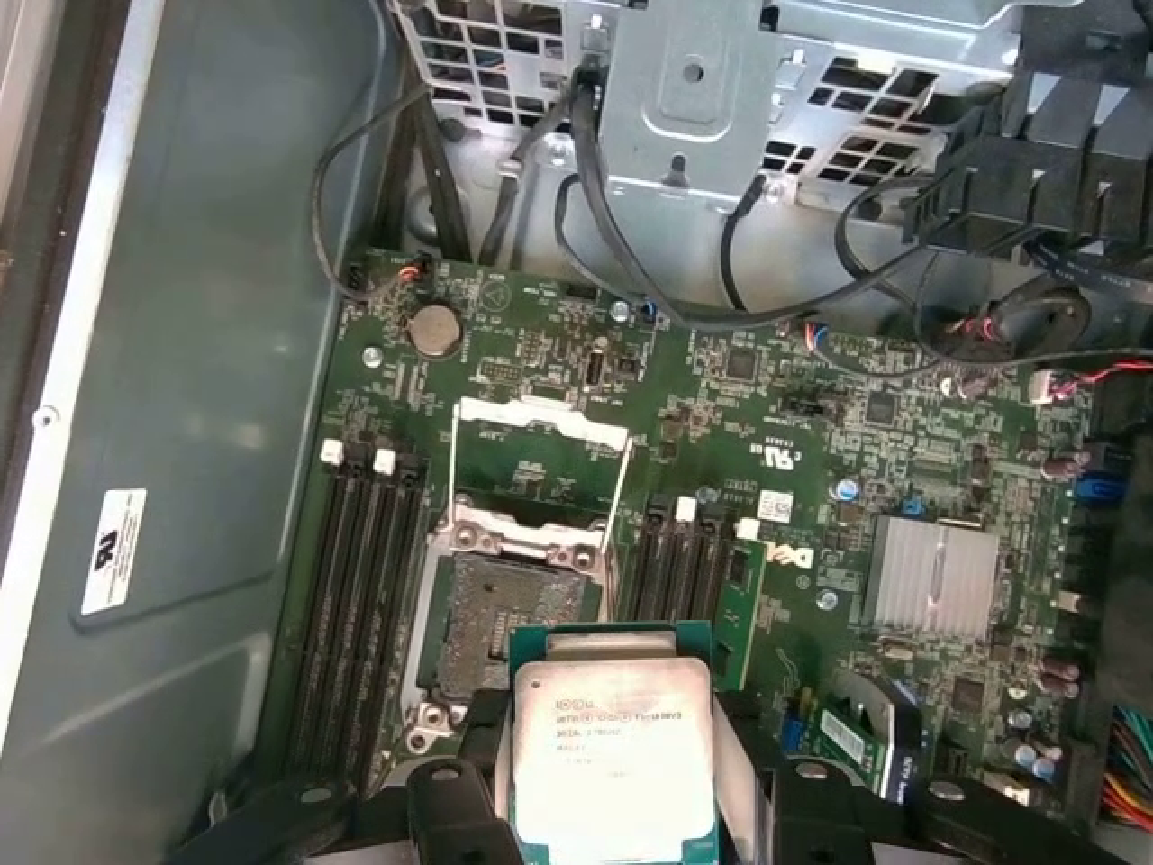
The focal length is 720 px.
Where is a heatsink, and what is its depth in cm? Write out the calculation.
Position in the image: (934, 572)
Endpoints: (871, 570), (992, 588)
Apparent span = sqrt((992 - 871)**2 + (588 - 570)**2) = 122 px
Real span ~ 4.6 cm
Distance = focal length * real span / apparent span = 720 * 4.6 / 122 = 27.1 cm
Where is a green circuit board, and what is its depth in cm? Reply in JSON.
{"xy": [743, 424], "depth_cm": 28.5}
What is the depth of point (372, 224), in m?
0.301
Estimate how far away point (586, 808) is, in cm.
15.2
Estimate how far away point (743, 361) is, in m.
0.286
